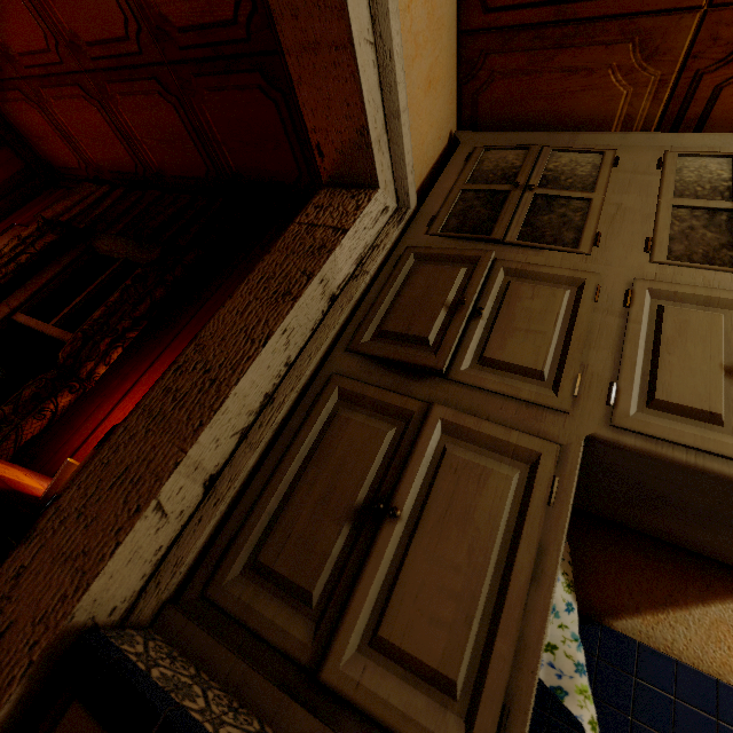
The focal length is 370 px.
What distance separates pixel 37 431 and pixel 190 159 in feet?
6.89

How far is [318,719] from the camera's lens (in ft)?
2.05

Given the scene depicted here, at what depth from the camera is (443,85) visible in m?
1.47

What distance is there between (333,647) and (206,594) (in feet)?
0.98

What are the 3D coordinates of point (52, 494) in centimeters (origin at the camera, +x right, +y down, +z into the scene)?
(-101, 41, 118)

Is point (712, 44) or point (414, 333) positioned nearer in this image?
point (414, 333)

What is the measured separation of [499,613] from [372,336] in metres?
0.73

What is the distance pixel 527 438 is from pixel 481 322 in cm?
36

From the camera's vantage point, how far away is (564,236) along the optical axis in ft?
3.88

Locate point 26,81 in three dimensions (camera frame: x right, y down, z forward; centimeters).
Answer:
(-260, -218, 280)

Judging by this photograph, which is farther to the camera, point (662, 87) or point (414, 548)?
point (662, 87)

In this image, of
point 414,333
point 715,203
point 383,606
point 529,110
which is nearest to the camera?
point 383,606

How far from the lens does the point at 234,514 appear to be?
87 centimetres

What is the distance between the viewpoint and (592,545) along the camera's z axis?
112 centimetres

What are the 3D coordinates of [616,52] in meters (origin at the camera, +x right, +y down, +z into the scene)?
(0.89, -1.11, 1.30)

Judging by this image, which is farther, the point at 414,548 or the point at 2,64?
the point at 2,64

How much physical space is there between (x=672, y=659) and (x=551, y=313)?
3.04 feet

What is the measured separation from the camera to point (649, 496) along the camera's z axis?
0.90 metres

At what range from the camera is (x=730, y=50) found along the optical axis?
118cm

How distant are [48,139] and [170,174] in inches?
55.8

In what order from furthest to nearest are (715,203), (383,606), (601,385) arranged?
(715,203), (601,385), (383,606)

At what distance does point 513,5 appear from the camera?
1.32 m

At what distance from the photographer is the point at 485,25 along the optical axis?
4.58 ft
